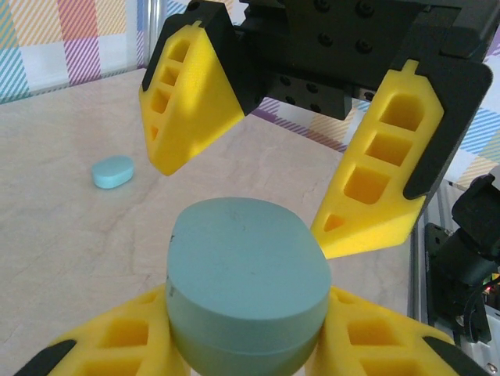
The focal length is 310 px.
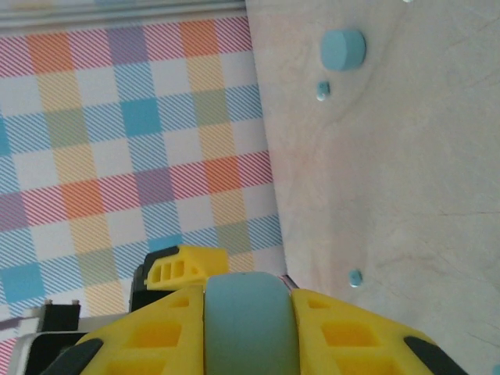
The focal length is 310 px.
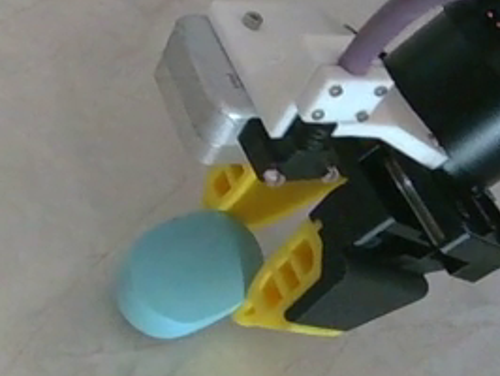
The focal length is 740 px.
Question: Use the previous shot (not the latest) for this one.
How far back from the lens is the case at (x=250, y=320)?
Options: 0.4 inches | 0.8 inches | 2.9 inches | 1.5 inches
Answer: 2.9 inches

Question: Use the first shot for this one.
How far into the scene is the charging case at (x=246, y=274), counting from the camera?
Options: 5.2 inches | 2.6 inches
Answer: 2.6 inches

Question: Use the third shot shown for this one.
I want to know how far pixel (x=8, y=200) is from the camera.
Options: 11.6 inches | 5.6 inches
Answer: 11.6 inches

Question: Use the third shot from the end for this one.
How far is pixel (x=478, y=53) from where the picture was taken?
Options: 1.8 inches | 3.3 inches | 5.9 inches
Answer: 3.3 inches

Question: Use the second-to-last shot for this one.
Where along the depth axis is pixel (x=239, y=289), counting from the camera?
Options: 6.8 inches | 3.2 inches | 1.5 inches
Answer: 3.2 inches

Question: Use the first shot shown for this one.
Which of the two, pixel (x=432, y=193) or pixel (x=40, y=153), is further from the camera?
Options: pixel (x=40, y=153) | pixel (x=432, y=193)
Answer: pixel (x=40, y=153)

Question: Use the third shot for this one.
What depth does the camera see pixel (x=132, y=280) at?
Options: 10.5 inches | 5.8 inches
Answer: 10.5 inches

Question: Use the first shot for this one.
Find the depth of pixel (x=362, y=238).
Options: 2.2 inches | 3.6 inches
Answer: 3.6 inches

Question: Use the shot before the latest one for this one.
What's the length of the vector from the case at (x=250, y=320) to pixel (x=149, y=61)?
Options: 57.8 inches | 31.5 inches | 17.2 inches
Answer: 31.5 inches

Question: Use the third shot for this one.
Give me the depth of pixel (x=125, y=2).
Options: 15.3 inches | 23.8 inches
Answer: 15.3 inches

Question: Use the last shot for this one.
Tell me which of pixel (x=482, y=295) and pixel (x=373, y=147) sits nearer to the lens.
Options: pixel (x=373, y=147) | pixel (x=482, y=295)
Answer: pixel (x=373, y=147)

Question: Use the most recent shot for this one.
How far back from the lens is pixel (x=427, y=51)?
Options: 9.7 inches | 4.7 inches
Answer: 9.7 inches

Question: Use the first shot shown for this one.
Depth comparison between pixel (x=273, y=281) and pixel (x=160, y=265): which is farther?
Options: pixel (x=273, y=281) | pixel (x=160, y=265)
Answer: pixel (x=160, y=265)

